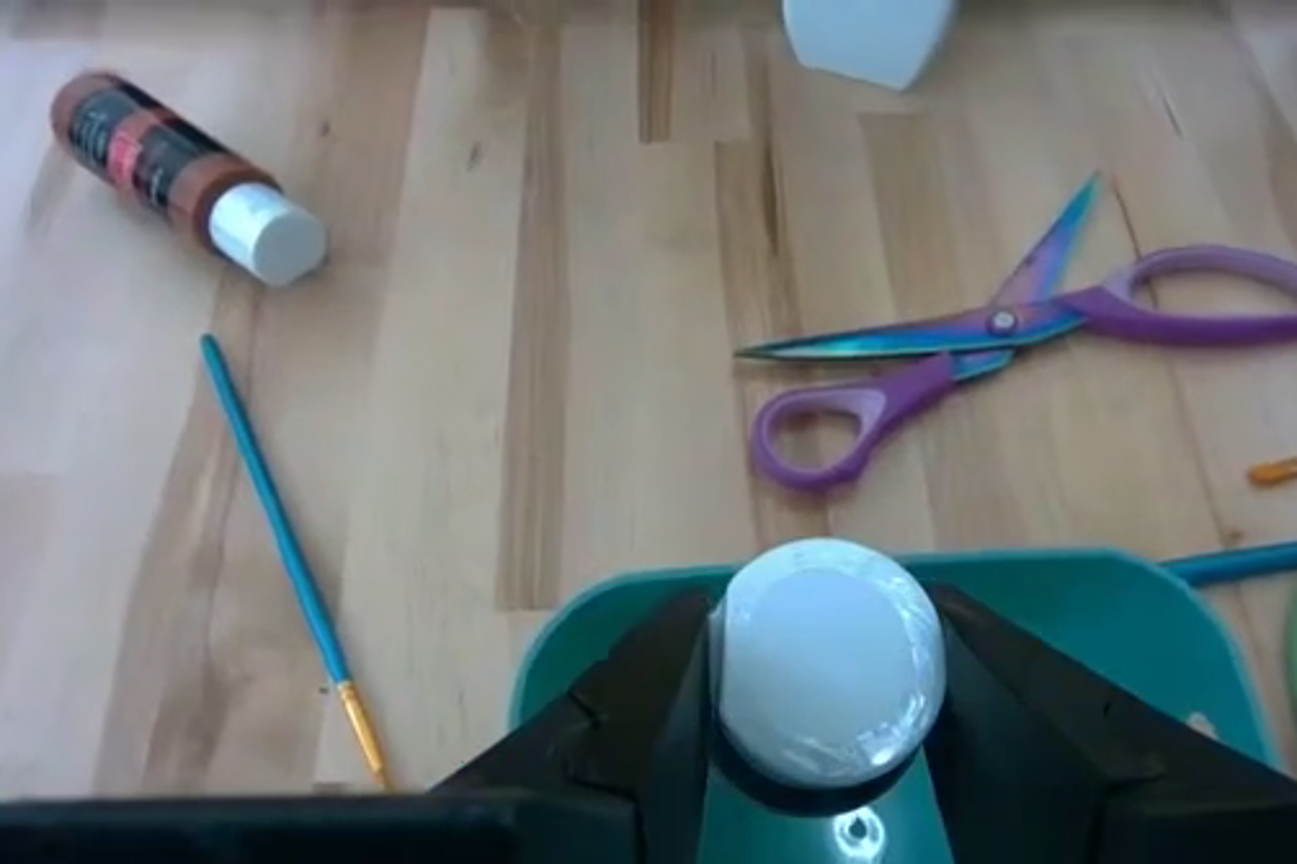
the white cap, width
I need it in centimeters.
About 2.4 cm.
please estimate depth for the white cap
I need it in centimeters.
About 8.6 cm.
